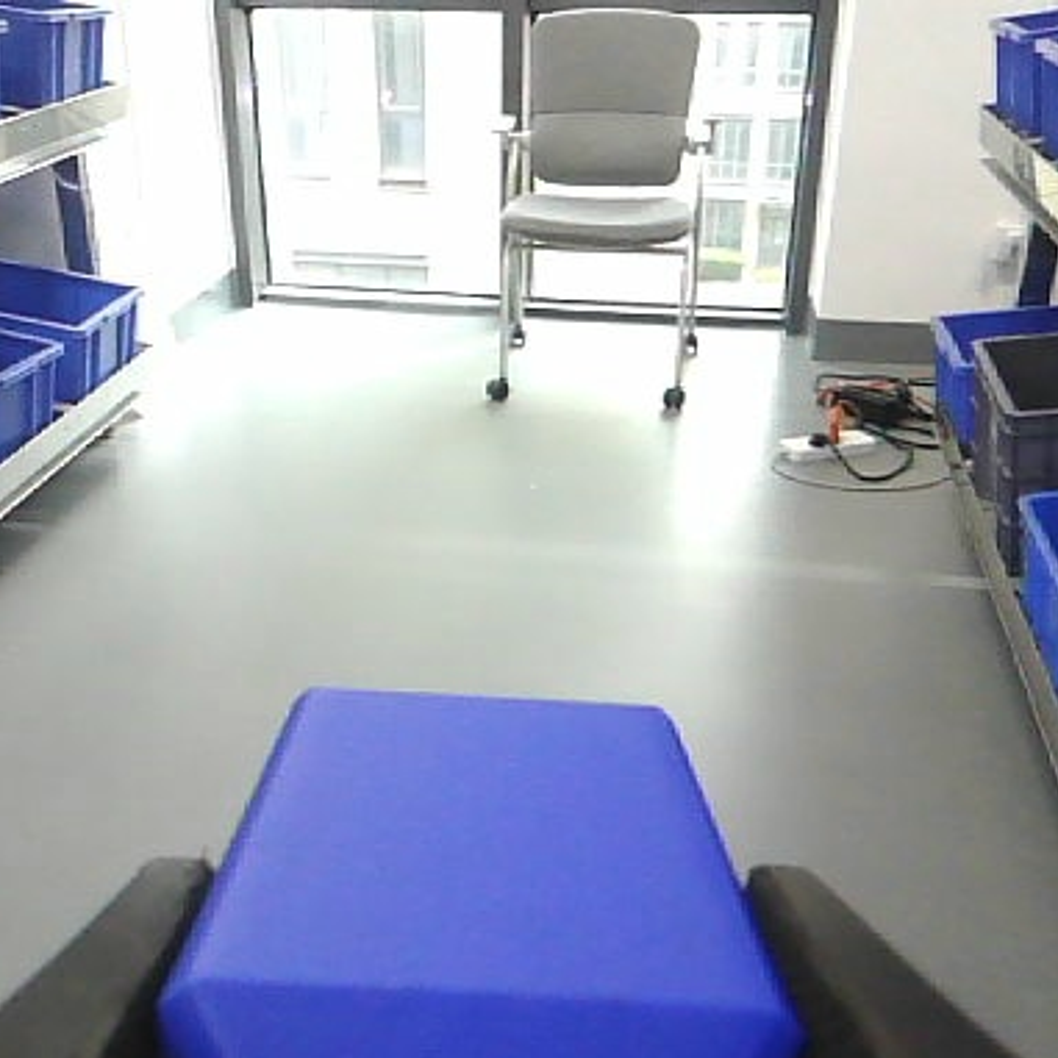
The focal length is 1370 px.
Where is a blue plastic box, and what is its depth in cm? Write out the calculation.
Pixel: (481, 1034)
Edges: (159, 1012), (790, 1012)
Size in the image = 790 − 159 = 631 px
Physical size ≈ 4.3 cm
Distance = focal length × physical size ÷ size in the image = 1370 × 4.3 ÷ 631 = 9.3 cm
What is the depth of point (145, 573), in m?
2.560
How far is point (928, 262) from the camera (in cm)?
358.3
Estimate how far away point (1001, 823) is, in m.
1.842
